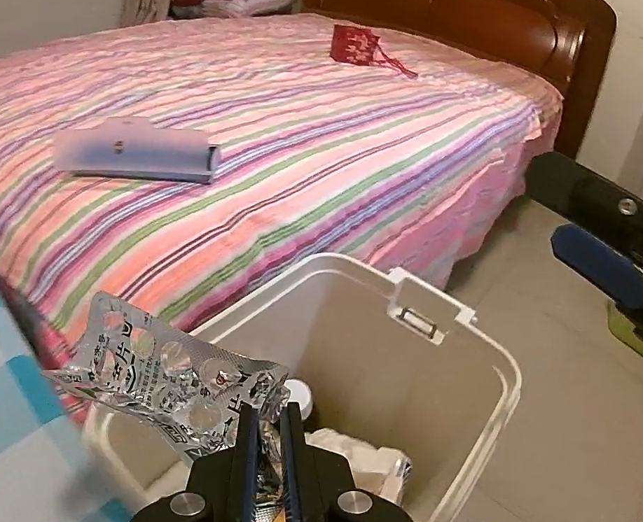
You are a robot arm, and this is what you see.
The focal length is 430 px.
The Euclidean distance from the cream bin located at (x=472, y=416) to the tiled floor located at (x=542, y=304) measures 98.6 centimetres.
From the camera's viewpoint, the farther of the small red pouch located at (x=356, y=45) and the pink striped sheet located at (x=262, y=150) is the small red pouch.
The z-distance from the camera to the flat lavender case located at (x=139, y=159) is 35.5 centimetres.
